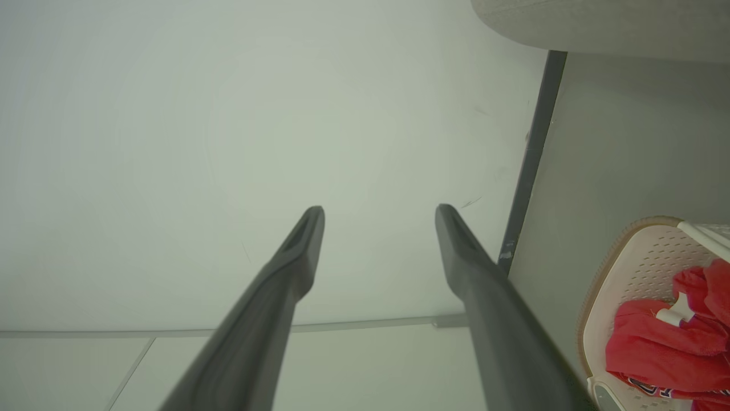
1. How far back from the lens is pixel 440,126?
About 71.2 cm
2. Is pixel 220,200 less than 120 cm out from the lens? True or false?
True
3. Measure the straight-line distance from pixel 239,353 to pixel 666,73.
About 68.8 cm
4. Which is nearest the camera out of pixel 176,145 and pixel 157,13?
Pixel 157,13
